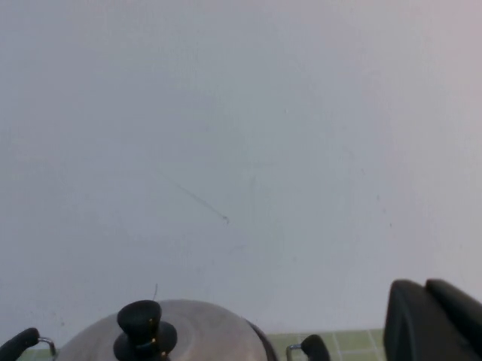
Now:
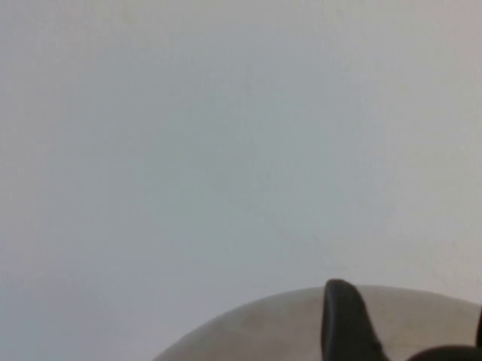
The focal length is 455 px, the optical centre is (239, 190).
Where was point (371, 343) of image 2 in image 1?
on the gripper
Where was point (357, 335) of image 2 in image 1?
on the gripper
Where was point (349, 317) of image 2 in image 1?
on the gripper
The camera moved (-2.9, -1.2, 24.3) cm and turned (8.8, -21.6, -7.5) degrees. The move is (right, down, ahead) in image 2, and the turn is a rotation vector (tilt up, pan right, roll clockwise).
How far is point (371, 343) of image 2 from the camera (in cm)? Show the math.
Match in image 1: it moves with the camera, so can't triangulate
Depth by eye ≈ 8.8 cm
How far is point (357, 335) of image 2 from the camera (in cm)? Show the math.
Match in image 1: it moves with the camera, so can't triangulate
Depth by eye ≈ 8.9 cm
